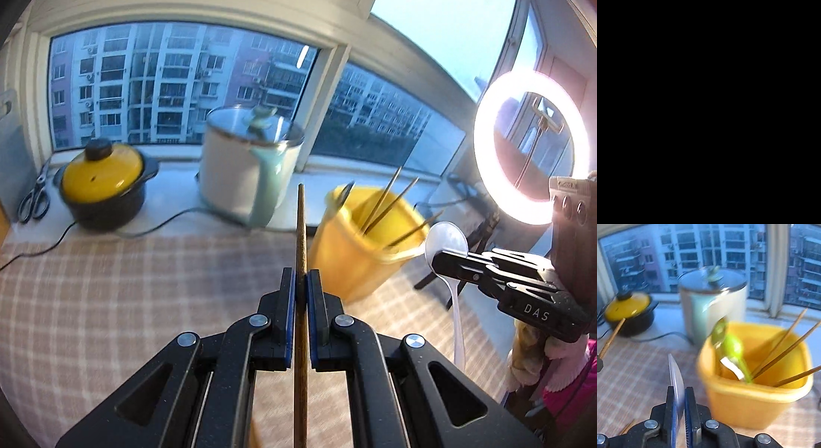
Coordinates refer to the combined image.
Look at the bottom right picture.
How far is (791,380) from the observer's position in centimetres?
19.5

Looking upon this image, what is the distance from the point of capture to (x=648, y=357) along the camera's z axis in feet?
1.305

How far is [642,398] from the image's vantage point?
307 mm

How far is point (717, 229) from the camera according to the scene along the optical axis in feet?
1.443

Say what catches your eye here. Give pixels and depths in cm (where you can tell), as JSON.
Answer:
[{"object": "yellow bucket", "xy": [753, 403], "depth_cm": 18.4}, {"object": "clear plastic spoon", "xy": [676, 375]}, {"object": "green utensil", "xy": [731, 348], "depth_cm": 25.1}]

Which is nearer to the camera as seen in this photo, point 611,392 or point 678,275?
point 611,392

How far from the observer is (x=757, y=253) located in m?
0.461

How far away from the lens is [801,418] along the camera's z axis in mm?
259

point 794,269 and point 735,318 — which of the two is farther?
point 794,269

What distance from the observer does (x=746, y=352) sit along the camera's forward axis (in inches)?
10.86

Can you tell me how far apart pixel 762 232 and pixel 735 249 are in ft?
0.340

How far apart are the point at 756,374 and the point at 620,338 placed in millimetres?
404

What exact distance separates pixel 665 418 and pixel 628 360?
362 millimetres

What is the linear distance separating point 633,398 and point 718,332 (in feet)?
0.738

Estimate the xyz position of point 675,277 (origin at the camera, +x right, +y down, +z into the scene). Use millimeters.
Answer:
(-117, -214, 584)

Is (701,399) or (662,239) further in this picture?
(662,239)

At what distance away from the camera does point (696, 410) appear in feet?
0.290

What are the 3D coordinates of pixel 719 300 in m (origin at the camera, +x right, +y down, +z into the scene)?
(0.022, -0.071, 0.336)
